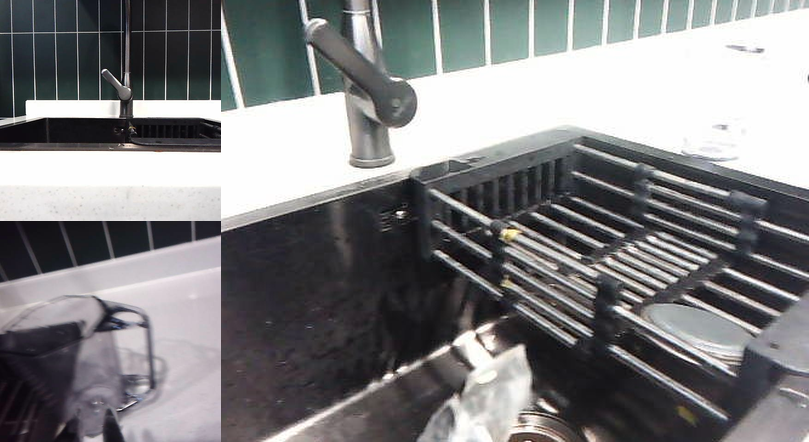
Q: Give me the direct distance from the faucet located at x=358, y=57 to the ribbed black rack located at x=620, y=262.
A. 11.3 in
B. 24.7 in
A: A
Q: Find the distance between the ribbed black rack located at x=620, y=262 and the camera.
A. 12.3 in
B. 19.9 in
A: B
Q: What's the 3D distance the sink basin located at x=268, y=311 to pixel x=707, y=301?
A. 8.2 in
B. 14.2 in
A: B
Q: So is the sink basin located at x=268, y=311 further from the camera than 40 in, would you say?
A. Yes
B. No
A: B
Q: Tell me which of pixel x=707, y=301 and pixel x=783, y=31 sits nearer to the lens.
A. pixel x=707, y=301
B. pixel x=783, y=31
A: A
Q: Tell me the distance from the viewpoint to the faucet located at x=358, y=57.
A. 17.3 in
B. 25.8 in
A: A
Q: Would pixel x=295, y=15 be more than 10 in from the camera in this shot?
A. No
B. Yes
A: B
Q: Give the 3D distance separating pixel x=293, y=150 and pixel x=783, y=31.
A. 89.9 in
B. 41.4 in
A: B
